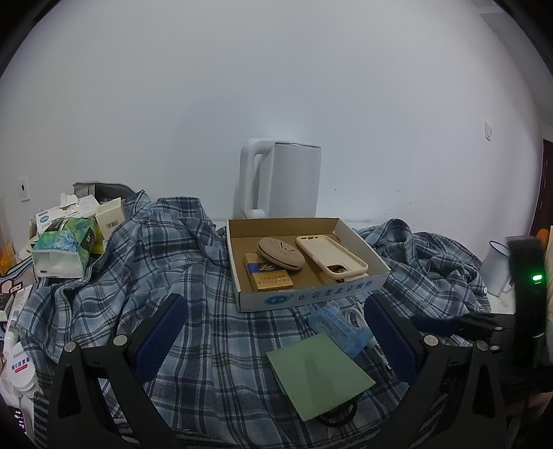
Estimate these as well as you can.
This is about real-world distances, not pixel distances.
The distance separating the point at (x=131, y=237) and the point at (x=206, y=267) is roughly 5.0 in.
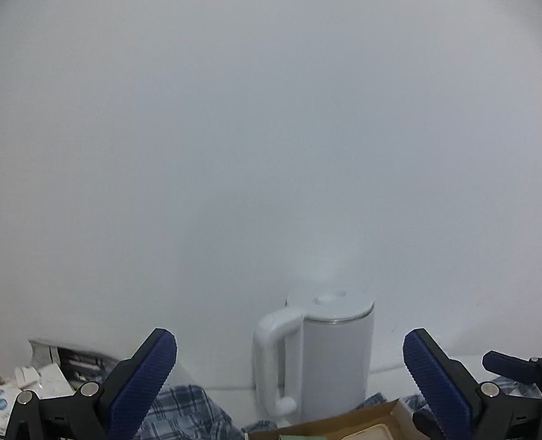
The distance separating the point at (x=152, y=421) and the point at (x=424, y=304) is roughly 20.8 in.
